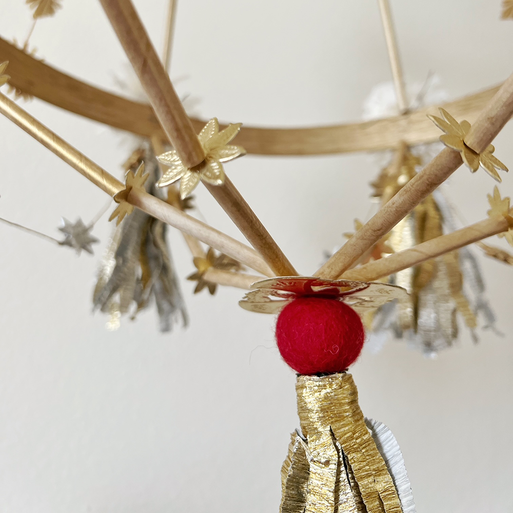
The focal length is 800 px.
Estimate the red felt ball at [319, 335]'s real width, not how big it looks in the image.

About 0.9in

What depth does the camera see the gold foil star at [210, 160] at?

About 6.6in

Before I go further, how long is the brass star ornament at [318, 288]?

About 1.8in

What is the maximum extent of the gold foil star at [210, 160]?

About 0.9in

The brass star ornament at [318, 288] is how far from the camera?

About 8.1in

